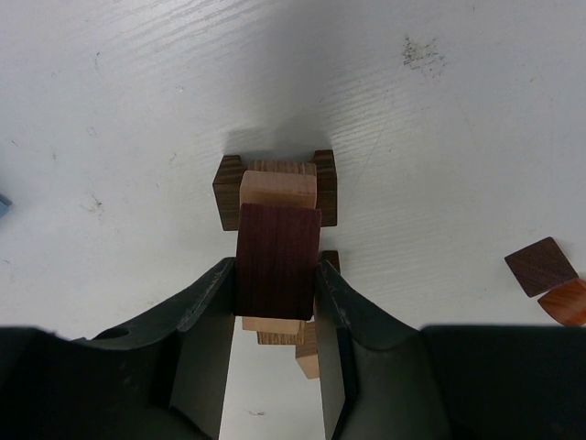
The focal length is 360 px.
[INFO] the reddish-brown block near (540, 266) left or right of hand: right
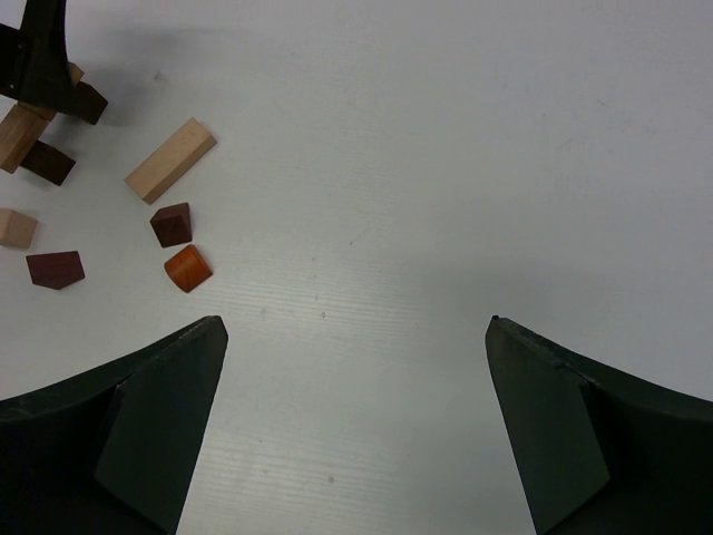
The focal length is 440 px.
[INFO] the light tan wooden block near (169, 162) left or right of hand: left
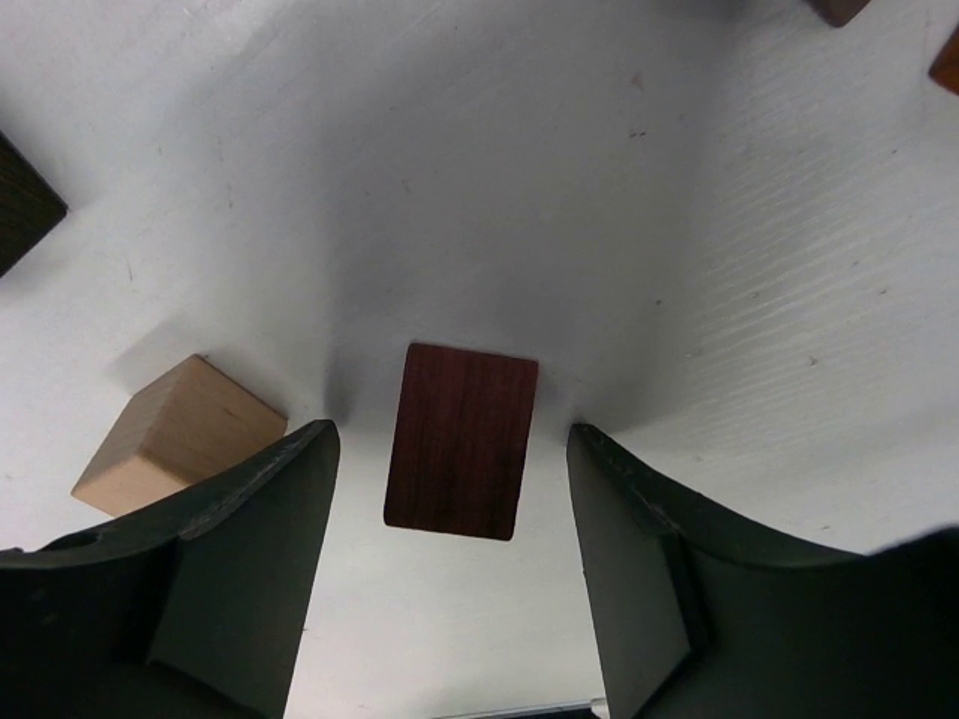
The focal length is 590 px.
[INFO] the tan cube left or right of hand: left
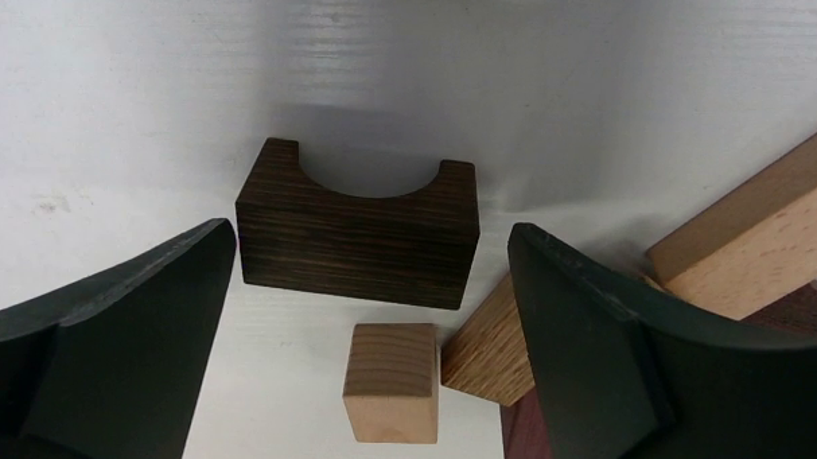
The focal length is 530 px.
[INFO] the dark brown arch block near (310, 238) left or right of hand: left
